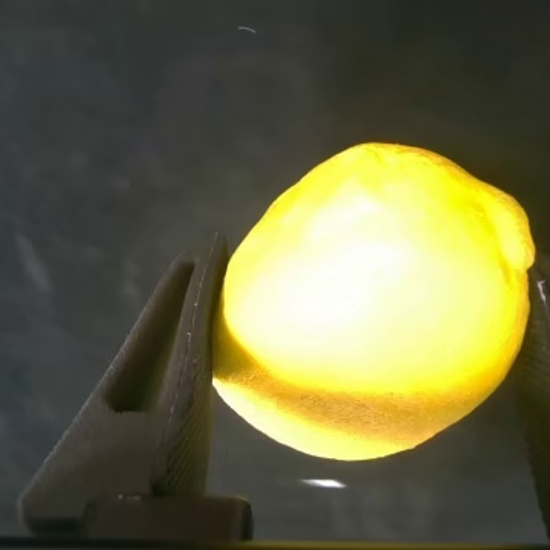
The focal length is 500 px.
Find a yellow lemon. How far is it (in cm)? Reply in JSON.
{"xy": [375, 310], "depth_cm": 9.6}
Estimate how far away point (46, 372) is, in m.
0.228
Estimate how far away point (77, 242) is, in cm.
19.0
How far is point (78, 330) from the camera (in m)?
0.213
